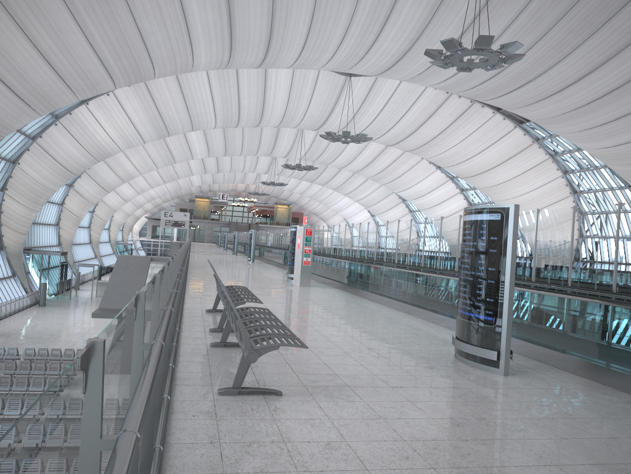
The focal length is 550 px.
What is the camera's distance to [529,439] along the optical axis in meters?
3.92

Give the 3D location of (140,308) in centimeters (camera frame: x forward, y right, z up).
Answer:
(201, -64, -26)

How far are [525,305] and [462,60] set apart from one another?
17609 millimetres

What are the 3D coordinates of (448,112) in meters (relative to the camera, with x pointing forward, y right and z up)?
(45.04, 10.95, 10.23)

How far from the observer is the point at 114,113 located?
4058 centimetres

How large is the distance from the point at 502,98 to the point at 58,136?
1225 inches

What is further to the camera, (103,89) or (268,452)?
(103,89)

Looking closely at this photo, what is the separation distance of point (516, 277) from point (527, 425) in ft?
21.4

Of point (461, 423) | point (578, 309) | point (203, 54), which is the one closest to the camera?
point (461, 423)

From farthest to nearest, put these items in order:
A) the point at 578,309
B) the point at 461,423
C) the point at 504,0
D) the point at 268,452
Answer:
the point at 504,0
the point at 578,309
the point at 461,423
the point at 268,452

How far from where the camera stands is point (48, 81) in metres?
25.4

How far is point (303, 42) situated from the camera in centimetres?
2841

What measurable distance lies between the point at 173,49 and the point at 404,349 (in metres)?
23.8

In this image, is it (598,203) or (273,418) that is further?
(598,203)

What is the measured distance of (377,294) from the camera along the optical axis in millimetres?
13141

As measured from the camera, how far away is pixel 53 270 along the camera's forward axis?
156 ft

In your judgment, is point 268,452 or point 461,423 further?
point 461,423

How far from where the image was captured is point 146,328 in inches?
104

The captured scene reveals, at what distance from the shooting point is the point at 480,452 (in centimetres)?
360

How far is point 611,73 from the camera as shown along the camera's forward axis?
29394mm

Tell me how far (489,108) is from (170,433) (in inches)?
1762

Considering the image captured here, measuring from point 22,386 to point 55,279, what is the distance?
30.4 metres

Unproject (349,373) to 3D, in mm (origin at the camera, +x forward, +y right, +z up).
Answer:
(5604, 344, -1393)
